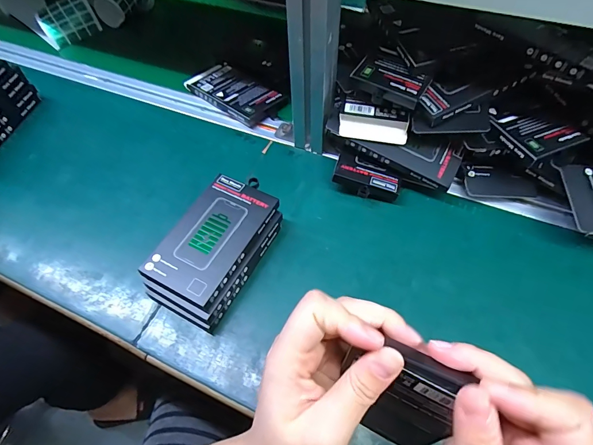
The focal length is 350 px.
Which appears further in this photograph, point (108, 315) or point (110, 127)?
point (110, 127)

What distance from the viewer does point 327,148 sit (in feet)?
1.480

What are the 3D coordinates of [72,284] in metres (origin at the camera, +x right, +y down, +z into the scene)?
(-0.233, 0.064, 0.365)

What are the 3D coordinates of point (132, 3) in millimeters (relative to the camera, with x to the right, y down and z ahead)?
(-303, -404, 646)

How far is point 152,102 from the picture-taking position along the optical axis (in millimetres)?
521

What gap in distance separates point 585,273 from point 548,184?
0.321 ft

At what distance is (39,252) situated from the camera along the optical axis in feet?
1.281

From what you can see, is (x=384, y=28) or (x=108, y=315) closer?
(x=108, y=315)

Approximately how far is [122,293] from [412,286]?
11.64 inches

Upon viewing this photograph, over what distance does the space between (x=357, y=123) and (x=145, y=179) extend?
272mm

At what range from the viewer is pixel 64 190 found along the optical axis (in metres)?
0.436

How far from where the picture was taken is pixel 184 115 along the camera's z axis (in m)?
0.514

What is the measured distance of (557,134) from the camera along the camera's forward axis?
0.364 m

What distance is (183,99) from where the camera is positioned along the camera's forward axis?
53.7 cm

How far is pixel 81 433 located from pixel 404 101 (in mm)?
1142

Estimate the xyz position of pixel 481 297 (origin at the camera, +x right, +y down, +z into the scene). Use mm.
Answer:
(183, 74, 346)

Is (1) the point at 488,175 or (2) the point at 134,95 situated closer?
(1) the point at 488,175

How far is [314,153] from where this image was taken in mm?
459

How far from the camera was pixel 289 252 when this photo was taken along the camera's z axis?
1.245 ft

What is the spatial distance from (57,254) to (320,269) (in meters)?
0.292

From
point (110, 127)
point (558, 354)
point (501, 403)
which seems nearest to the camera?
point (501, 403)

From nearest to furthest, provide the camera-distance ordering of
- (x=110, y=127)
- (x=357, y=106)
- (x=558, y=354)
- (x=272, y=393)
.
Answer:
(x=272, y=393) < (x=558, y=354) < (x=357, y=106) < (x=110, y=127)

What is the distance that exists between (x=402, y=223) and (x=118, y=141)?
1.313 feet
